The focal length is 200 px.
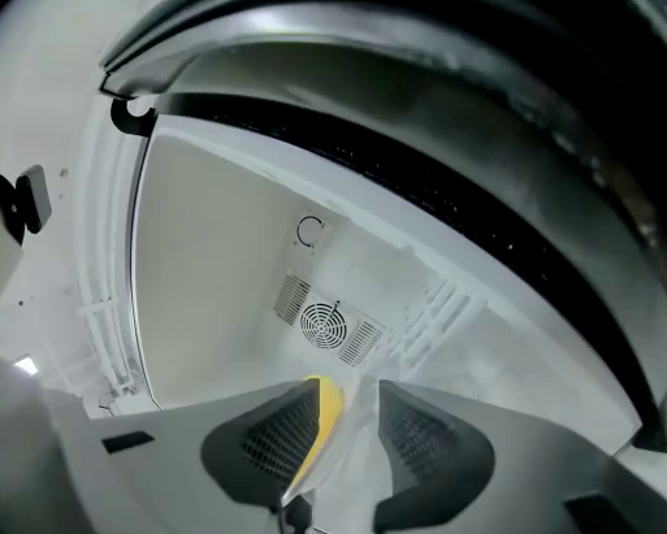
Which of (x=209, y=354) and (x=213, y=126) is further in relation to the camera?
(x=209, y=354)

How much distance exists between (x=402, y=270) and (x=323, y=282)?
0.121 meters

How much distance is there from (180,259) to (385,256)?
24.5 cm

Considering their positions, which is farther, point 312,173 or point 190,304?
point 190,304

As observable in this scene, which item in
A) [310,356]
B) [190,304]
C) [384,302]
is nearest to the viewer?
[190,304]

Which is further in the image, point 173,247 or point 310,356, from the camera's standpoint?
point 310,356

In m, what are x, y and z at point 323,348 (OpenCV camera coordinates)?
(-0.019, 0.139, 0.317)

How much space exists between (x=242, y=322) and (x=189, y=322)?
12.6 cm

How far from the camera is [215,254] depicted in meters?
0.214

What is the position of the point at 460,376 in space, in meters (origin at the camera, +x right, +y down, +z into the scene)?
(0.198, 0.169, 0.243)

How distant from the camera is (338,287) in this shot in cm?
29.7

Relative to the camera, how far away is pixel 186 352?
0.779ft

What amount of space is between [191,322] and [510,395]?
1.364 ft

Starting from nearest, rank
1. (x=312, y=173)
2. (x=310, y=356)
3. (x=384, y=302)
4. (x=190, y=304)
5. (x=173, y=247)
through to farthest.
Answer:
1. (x=312, y=173)
2. (x=173, y=247)
3. (x=190, y=304)
4. (x=384, y=302)
5. (x=310, y=356)

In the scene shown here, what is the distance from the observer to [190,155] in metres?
0.129

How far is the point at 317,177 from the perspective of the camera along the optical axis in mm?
65

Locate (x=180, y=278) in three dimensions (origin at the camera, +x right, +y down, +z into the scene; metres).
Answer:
(-0.167, 0.010, 0.186)

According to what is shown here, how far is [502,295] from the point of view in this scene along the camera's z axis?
1.97 inches

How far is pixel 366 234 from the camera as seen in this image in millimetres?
268

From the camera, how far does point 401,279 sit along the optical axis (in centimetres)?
26.2

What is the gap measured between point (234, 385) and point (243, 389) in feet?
0.060

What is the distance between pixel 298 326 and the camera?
13.20 inches

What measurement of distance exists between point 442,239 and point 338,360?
1.033 ft
